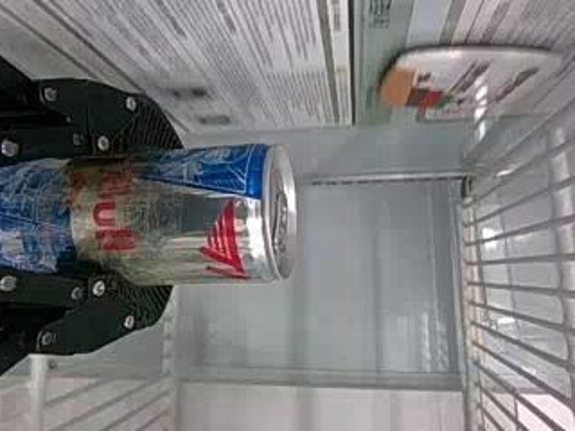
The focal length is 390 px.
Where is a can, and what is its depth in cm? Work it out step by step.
Position in the image: (178, 216)
Endpoints: (134, 157), (138, 284)
Apparent size = √((138 - 134)² + (284 - 157)²) = 127 px
Physical size ≈ 4.7 cm
Depth = focal length × physical size / apparent size = 390 × 4.7 / 127 = 14.4 cm
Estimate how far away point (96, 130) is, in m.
0.133
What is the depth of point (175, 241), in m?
0.134
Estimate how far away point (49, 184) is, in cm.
13.8
